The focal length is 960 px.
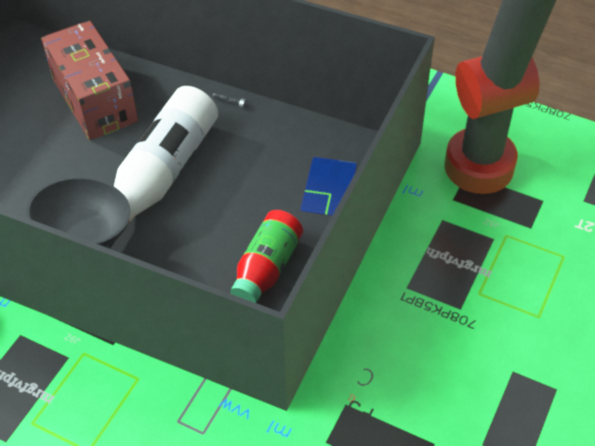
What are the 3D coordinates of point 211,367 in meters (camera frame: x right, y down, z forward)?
(-0.086, 0.144, 0.958)

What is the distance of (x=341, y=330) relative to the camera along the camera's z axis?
1019mm

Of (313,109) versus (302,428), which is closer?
(302,428)

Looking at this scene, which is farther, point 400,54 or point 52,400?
point 400,54

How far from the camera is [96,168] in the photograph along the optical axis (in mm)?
1161

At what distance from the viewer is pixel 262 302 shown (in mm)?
1039

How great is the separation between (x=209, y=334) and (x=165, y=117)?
0.329 metres

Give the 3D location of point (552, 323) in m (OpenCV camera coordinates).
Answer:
(0.271, 0.107, 1.022)

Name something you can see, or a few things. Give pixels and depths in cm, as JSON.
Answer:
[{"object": "card", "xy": [326, 185], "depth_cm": 114.0}, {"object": "bowl", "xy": [82, 209], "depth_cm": 105.7}]

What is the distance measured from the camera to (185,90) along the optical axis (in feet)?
3.803

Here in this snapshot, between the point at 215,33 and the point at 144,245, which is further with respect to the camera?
the point at 215,33

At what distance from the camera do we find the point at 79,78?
115.4cm

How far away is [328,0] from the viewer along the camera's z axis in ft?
9.009

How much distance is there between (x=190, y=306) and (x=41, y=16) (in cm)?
60.8

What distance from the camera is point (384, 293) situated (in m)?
1.048

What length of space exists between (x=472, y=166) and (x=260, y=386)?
14.60 inches

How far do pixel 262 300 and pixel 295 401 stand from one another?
126 millimetres

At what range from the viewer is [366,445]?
36.90 inches
